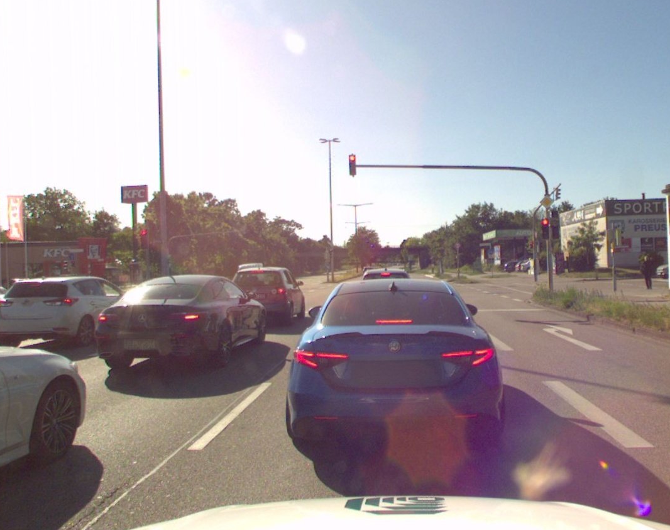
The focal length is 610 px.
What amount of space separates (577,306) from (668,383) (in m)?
11.2

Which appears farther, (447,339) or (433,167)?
(433,167)

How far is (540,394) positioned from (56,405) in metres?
5.03

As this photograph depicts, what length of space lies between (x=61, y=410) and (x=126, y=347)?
11.8 ft

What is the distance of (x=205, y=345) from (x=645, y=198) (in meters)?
53.1

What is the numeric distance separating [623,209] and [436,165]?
3560 cm

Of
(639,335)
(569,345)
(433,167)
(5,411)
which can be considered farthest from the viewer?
(433,167)

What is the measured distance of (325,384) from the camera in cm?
470

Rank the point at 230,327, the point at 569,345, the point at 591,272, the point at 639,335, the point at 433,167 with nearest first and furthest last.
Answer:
the point at 230,327
the point at 569,345
the point at 639,335
the point at 433,167
the point at 591,272

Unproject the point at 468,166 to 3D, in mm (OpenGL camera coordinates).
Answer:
(5539, 3950, -24408)

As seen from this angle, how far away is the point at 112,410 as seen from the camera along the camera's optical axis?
22.8ft

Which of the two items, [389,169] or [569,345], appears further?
[389,169]

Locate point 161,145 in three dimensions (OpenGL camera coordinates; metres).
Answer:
(-7.23, 5.04, -26.78)

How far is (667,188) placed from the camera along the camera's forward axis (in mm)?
21537

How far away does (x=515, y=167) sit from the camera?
2422 cm

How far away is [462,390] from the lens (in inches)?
179

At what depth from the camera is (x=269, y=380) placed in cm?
836

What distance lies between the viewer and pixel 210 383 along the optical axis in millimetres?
8488

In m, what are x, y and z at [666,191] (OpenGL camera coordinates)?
(12.42, 2.73, -21.67)

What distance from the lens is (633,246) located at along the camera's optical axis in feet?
173

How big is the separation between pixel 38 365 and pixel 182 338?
4.01 meters

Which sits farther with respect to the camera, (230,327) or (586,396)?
(230,327)

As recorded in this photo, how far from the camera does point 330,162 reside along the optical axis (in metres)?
62.1
